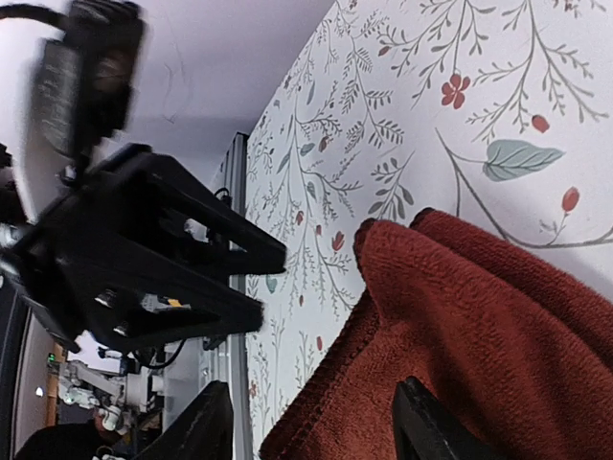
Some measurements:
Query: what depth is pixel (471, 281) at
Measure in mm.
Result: It's about 78 mm away.
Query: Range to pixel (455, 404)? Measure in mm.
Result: 86 mm or so.
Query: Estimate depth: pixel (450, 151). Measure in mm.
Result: Pixel (450, 151) sits about 129 mm away.
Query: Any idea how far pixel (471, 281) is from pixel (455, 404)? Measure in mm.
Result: My estimate is 43 mm.
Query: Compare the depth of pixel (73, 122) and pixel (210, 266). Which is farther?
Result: Pixel (210, 266), by depth.
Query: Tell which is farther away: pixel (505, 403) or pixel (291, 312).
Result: Pixel (291, 312), by depth.
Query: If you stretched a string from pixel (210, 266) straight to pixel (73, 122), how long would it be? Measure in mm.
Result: It's about 92 mm.
